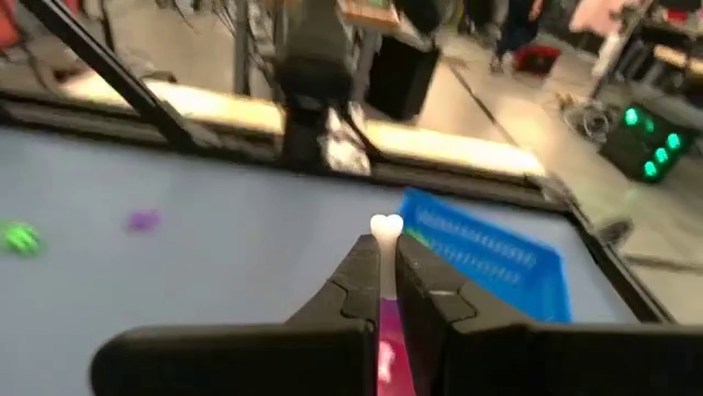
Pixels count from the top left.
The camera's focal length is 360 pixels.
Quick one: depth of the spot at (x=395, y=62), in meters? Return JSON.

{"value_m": 2.501}

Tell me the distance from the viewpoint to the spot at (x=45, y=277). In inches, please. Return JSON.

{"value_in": 10.6}

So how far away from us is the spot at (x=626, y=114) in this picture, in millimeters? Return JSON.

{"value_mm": 2812}

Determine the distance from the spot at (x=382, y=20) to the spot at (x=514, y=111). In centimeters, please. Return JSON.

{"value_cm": 238.2}

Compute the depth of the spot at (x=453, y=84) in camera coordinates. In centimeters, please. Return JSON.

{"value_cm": 365.5}

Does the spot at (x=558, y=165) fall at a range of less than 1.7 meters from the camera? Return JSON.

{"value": false}

